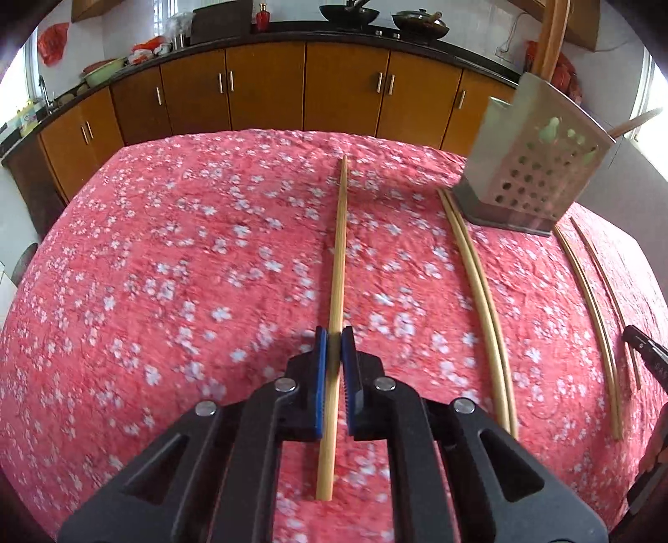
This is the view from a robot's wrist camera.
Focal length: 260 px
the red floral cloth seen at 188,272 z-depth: 14.5 cm.
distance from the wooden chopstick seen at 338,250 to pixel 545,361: 16.5 cm.
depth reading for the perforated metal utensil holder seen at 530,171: 14.9 cm.
